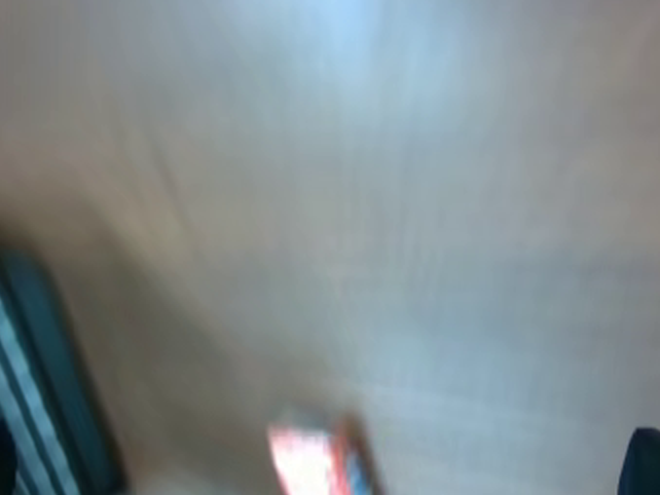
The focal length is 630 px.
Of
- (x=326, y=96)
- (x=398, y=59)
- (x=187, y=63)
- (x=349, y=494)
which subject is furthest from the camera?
(x=349, y=494)

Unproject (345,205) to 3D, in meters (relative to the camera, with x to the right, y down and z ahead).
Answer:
(0.008, -0.023, 0.344)

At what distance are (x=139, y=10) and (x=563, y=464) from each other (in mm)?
353

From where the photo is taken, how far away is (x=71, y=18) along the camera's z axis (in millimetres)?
426

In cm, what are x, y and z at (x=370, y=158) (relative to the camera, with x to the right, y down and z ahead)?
(2.1, -4.5, 32.2)

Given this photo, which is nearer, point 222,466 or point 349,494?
point 349,494

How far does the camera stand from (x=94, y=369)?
1.971ft

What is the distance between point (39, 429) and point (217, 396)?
0.680 ft

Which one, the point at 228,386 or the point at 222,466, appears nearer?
the point at 228,386

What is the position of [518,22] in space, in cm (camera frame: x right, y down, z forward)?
(7.7, -9.1, 25.4)

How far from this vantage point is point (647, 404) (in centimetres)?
28.5

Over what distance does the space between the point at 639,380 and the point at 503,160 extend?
11.4cm

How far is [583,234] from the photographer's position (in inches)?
10.71

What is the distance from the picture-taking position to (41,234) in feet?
1.857

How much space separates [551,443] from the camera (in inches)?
12.69

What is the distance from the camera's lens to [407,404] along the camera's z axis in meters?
0.371

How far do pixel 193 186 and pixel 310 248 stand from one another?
98 millimetres

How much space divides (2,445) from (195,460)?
491mm

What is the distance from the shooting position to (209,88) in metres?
0.372

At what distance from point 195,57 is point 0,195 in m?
0.324

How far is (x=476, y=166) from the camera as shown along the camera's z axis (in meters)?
0.289

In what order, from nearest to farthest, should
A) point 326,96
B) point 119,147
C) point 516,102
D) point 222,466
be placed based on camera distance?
point 516,102, point 326,96, point 119,147, point 222,466
